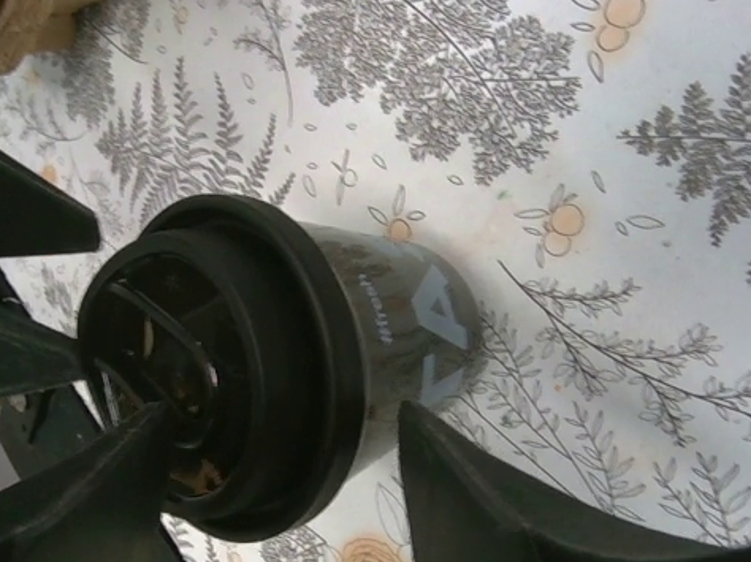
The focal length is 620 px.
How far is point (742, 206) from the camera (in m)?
0.162
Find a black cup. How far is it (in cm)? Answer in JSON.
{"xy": [284, 336], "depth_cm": 13.5}
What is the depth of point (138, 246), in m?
0.154
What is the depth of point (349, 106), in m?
0.242
